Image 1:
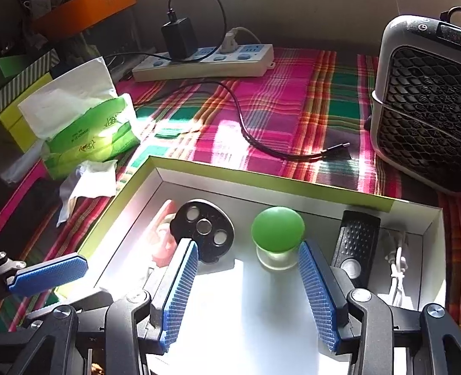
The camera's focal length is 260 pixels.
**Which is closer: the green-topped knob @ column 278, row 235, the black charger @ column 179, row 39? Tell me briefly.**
the green-topped knob

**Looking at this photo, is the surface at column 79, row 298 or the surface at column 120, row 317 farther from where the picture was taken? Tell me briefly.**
Looks like the surface at column 79, row 298.

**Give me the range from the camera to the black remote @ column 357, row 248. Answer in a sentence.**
The black remote @ column 357, row 248 sits about 5.8 inches away.

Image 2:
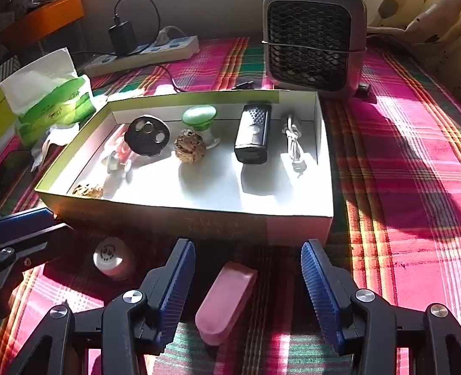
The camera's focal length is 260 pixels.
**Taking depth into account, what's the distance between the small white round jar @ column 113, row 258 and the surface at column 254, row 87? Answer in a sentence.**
I get 10.3 inches.

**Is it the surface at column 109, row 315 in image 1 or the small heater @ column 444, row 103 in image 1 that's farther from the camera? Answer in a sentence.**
It's the small heater @ column 444, row 103 in image 1.

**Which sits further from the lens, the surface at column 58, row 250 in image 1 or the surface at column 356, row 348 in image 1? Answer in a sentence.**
The surface at column 58, row 250 in image 1 is further away.

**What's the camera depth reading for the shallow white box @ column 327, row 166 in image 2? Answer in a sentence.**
The camera is 6.5 inches from the shallow white box @ column 327, row 166 in image 2.

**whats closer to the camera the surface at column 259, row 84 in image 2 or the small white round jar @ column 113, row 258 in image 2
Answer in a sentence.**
That would be the small white round jar @ column 113, row 258 in image 2.

